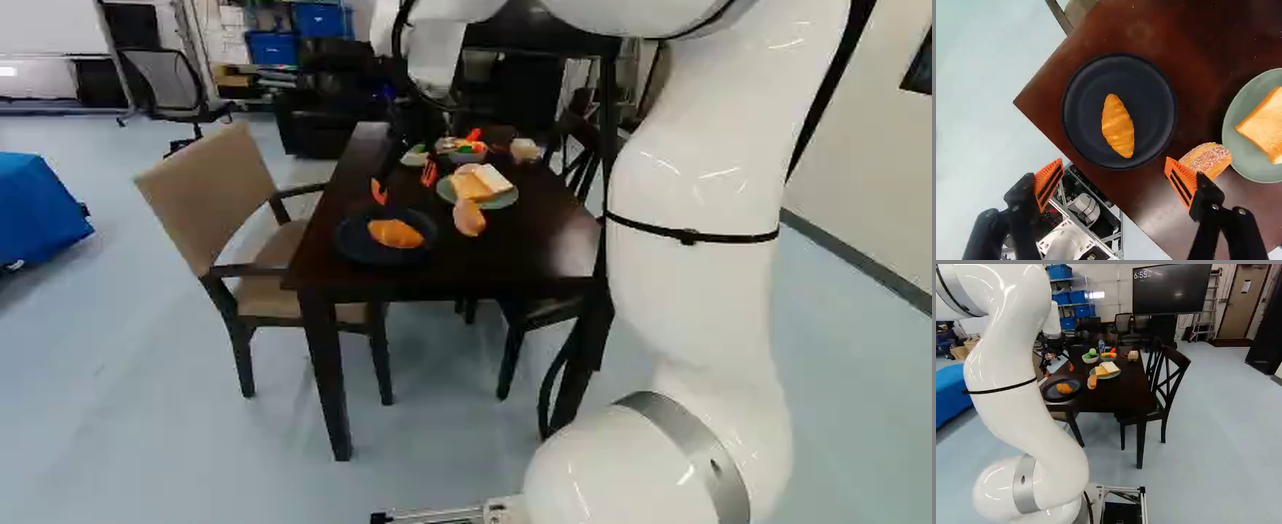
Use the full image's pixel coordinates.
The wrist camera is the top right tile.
estimated depth of the croissant at (1118, 125):
263 mm.
depth reading for the green plate at (1243, 111):
280 mm.
the dark plate at (1153, 87) distance from the sugared bread roll at (1207, 158):
183 mm.
